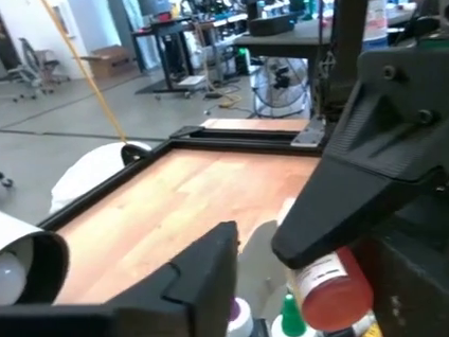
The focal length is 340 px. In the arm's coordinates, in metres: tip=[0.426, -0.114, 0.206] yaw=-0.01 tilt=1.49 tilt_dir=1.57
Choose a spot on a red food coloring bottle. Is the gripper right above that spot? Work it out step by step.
Red food coloring bottle: at (331, 294)
Going straight down, the gripper lands at: (293, 227)
Offset right in the picture ≈ 0.007 m
Offset up in the picture ≈ -0.027 m
Picture right, in the arm's axes = (cos(yaw), sin(yaw)) = (cos(-0.01), sin(-0.01)) = (1.000, -0.010)
Picture up, in the arm's axes = (-sin(yaw), cos(yaw)) = (0.010, 1.000)
Move = offset right × picture right + offset up × picture up = 0.007 × (1.000, -0.010) + (-0.027) × (0.010, 1.000) = (0.007, -0.027) m
New position = tip + move = (0.426, -0.114) + (0.007, -0.027) = (0.433, -0.141) m
Length of the move = √(0.007² + (-0.027)²) = 0.028 m
Lined up (within 0.02 m)? 0.028 ≥ 0.02, so no
